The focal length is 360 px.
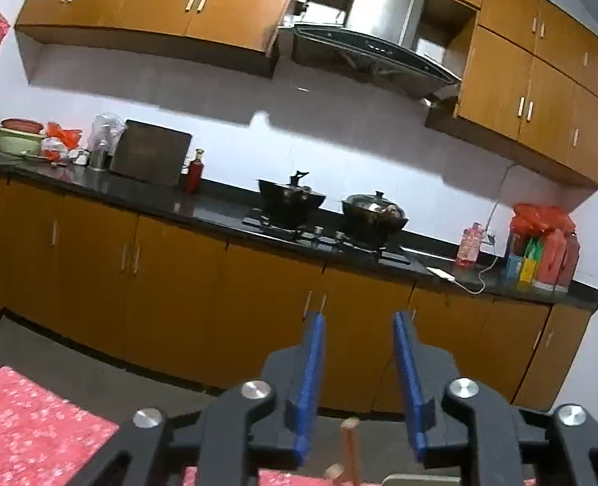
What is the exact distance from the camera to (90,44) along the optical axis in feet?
5.383

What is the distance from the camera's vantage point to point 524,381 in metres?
1.539

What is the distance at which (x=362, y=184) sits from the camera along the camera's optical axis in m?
1.906

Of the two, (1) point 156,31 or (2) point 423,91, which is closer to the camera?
(1) point 156,31

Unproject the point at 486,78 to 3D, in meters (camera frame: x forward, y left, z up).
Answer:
(1.465, -0.898, 0.818)

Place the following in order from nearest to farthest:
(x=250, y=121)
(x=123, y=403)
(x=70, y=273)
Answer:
(x=123, y=403), (x=70, y=273), (x=250, y=121)

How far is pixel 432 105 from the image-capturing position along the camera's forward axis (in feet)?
5.923

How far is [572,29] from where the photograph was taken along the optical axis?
1396mm

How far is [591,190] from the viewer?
5.537 feet

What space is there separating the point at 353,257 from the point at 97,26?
1686mm

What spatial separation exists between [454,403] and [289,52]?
1876mm

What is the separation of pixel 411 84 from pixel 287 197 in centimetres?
86.7

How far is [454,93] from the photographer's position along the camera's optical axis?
153.3 centimetres

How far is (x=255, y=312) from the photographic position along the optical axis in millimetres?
1406

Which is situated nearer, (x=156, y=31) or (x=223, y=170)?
(x=156, y=31)

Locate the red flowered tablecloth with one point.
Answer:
[9,467]

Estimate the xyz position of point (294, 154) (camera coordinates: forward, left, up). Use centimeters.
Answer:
(186.8, 3.0, 46.5)

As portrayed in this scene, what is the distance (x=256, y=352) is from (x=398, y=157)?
4.111ft
